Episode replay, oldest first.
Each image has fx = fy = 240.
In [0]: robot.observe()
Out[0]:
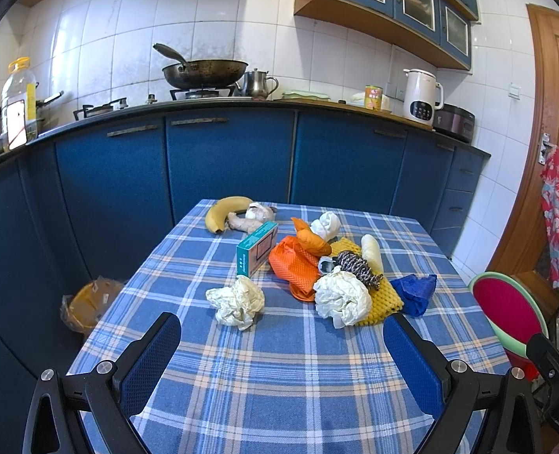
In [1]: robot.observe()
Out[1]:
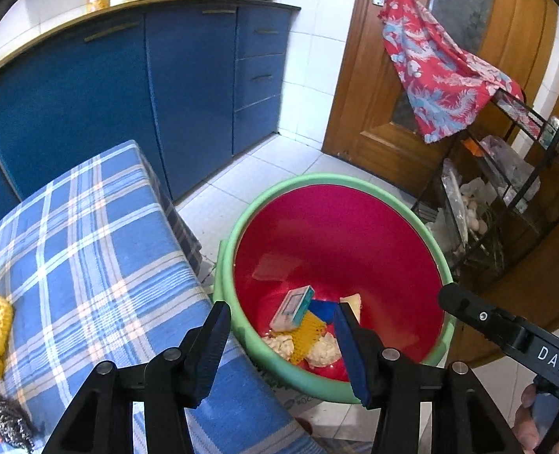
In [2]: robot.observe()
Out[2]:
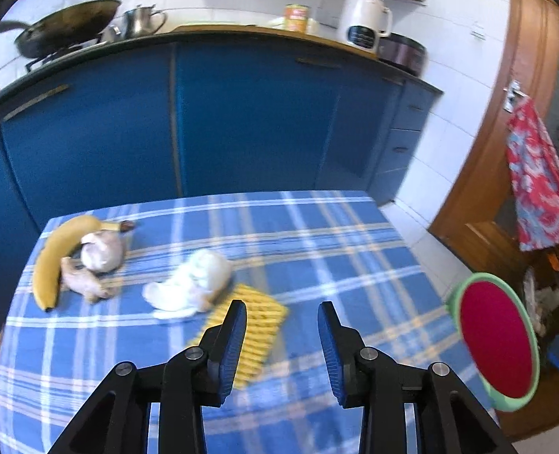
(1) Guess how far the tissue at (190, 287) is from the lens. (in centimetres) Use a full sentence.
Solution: From the lens, the tissue at (190, 287) is about 18.2 cm away.
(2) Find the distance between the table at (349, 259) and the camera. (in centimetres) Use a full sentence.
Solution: From where the picture was taken, the table at (349, 259) is about 27.4 cm away.
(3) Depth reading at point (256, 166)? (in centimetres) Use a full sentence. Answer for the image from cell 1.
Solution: Seen from the camera, point (256, 166) lies at a depth of 116.8 cm.
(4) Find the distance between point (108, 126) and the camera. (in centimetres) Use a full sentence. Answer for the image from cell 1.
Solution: The distance from the camera to point (108, 126) comes out to 49.2 cm.
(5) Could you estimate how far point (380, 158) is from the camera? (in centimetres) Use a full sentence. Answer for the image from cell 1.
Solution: Looking through the camera, point (380, 158) is about 113.3 cm away.
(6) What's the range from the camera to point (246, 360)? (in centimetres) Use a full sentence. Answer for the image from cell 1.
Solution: The distance from the camera to point (246, 360) is 13.8 cm.
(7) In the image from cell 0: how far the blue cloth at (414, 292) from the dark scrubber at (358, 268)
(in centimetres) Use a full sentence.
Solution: distance from the blue cloth at (414, 292) to the dark scrubber at (358, 268) is roughly 8.9 cm
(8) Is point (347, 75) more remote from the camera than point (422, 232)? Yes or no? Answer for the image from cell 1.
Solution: yes
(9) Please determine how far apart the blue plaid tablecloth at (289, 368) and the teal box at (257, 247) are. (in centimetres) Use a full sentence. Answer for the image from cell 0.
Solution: Measured in 3D, the distance from the blue plaid tablecloth at (289, 368) to the teal box at (257, 247) is 16.9 cm.
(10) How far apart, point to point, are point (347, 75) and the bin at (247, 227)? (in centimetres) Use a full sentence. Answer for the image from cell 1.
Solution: The vector from point (347, 75) to the bin at (247, 227) has a length of 103.9 cm.
